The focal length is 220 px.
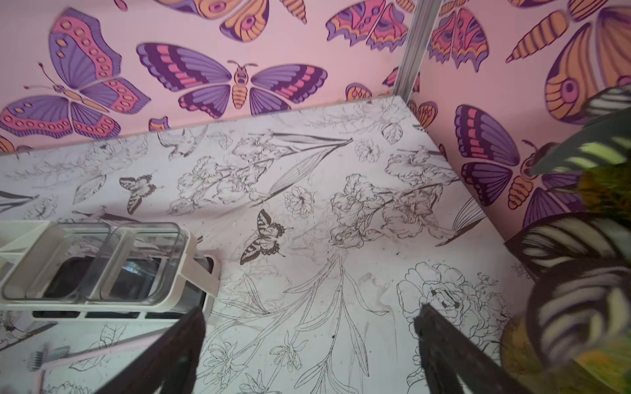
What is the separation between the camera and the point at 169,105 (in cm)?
50.6

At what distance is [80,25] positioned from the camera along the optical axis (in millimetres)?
379

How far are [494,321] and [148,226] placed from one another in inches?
16.96

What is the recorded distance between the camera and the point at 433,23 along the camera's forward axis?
45.6cm

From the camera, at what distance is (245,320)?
0.288m

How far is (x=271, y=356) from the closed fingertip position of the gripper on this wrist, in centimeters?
22.1

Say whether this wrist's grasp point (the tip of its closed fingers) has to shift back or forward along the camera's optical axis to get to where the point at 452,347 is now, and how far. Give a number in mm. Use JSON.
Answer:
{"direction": "back", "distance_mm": 22}

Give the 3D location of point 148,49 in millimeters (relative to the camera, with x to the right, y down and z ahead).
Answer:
(-308, -257, 424)

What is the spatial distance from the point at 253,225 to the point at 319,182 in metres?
0.139

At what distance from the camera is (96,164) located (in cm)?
45.3

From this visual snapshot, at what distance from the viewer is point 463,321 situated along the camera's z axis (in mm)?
281

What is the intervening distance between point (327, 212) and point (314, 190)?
4.9 centimetres

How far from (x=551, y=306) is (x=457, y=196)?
310 millimetres

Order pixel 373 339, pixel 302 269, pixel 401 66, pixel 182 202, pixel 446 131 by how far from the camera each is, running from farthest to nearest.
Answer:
pixel 401 66 → pixel 446 131 → pixel 182 202 → pixel 302 269 → pixel 373 339

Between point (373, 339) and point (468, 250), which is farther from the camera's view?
point (468, 250)

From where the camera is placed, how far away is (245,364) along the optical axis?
26.2cm

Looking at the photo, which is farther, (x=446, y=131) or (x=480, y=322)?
(x=446, y=131)

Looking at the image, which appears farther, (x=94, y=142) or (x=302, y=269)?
(x=94, y=142)

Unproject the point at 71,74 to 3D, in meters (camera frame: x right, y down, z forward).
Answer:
(-0.459, -0.215, 0.426)

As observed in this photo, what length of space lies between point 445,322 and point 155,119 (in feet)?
2.088

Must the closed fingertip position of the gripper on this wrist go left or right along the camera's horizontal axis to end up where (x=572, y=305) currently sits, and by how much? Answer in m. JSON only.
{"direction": "right", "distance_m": 0.123}

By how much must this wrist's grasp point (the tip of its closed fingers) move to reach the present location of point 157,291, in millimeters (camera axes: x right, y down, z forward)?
(-149, 39, 122)

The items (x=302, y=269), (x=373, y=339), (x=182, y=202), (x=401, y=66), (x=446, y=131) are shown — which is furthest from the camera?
(x=401, y=66)

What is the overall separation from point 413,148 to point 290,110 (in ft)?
1.015

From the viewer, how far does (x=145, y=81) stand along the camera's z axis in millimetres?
461

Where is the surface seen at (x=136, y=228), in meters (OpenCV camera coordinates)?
(-0.194, 0.036, 0.248)

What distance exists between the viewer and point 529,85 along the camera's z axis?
30.4 cm
